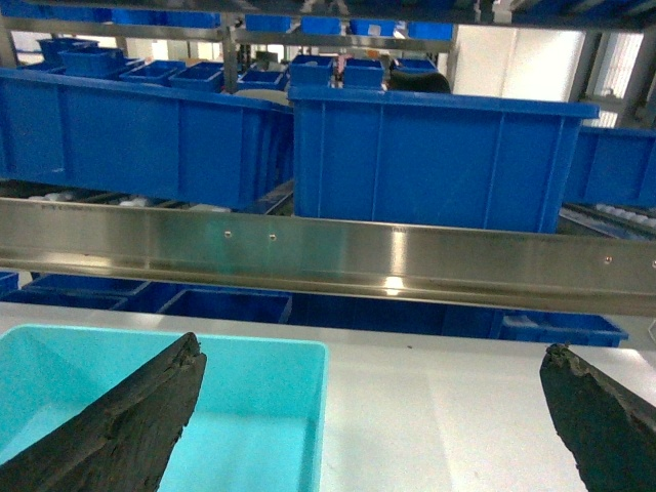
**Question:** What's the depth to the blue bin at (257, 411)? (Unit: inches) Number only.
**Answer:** 17.1

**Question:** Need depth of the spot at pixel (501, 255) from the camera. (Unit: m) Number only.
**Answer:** 0.501

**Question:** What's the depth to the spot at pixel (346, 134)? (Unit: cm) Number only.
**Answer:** 47.1

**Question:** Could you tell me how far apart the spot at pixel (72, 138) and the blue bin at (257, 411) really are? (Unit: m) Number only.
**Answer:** 0.517

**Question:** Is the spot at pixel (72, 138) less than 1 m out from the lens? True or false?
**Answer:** true

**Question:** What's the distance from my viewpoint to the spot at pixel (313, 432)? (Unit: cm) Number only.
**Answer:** 42.3

